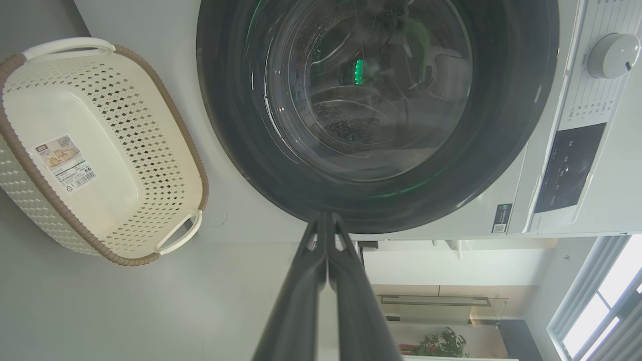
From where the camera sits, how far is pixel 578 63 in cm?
32.0

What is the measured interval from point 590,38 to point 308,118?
407mm

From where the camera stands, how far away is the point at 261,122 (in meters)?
0.404

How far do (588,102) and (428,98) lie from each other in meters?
0.237

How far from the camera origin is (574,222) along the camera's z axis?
452 mm

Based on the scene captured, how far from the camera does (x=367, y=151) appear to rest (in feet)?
1.423

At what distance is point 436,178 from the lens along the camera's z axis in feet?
1.319

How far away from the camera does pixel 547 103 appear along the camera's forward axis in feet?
1.138

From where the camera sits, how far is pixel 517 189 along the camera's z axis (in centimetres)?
42.1

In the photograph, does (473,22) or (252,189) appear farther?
(252,189)

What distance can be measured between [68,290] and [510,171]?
2.461ft

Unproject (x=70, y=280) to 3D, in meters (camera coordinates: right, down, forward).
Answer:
(-0.409, 0.144, 0.377)

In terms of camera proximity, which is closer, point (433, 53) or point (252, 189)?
point (433, 53)

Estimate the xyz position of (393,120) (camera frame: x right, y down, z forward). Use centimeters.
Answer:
(11.9, -12.0, 40.7)

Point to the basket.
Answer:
(126,151)

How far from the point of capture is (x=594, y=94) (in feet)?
1.117

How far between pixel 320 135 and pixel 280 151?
0.252ft

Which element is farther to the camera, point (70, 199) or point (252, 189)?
point (252, 189)
